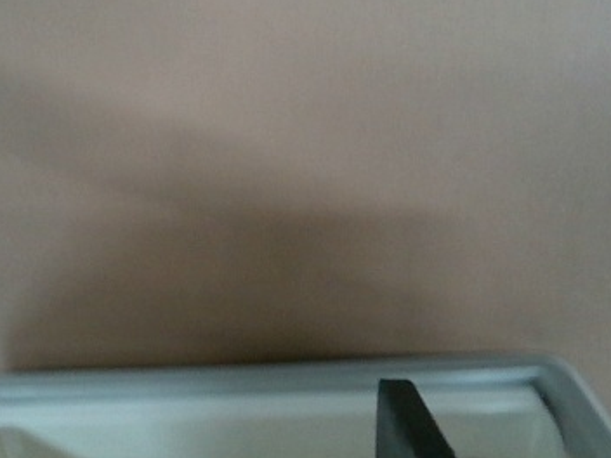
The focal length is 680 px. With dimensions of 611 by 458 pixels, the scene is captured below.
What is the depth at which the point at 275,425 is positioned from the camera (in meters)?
0.31

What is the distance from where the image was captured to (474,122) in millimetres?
274

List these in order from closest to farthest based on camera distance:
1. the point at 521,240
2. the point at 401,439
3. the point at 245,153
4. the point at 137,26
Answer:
the point at 401,439, the point at 137,26, the point at 245,153, the point at 521,240

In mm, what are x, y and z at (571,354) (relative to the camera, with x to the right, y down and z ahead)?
(120, 56, 331)

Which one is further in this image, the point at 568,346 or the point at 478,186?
the point at 568,346

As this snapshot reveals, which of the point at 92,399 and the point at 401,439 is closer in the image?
the point at 401,439

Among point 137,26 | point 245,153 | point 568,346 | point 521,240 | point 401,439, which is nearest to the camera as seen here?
point 401,439

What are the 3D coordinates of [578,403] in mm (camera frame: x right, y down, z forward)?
(113, 72, 304)

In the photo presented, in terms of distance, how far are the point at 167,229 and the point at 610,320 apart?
20.1cm

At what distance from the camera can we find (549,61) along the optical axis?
0.864 ft

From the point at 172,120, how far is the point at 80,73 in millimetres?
41

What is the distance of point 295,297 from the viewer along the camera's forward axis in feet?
1.02

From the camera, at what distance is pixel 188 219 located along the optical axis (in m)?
0.29

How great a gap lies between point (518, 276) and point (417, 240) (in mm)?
48

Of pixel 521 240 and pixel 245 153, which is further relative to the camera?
pixel 521 240

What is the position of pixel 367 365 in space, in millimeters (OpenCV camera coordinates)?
(27, 62, 323)

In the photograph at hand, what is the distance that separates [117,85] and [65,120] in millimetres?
27

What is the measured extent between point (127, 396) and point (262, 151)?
0.427 ft

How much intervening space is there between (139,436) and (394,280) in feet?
0.45

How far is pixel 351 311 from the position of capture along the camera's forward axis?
31.5 cm

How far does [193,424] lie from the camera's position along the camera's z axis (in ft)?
1.01

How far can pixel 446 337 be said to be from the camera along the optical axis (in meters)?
0.32

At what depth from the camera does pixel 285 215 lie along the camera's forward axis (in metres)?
0.29
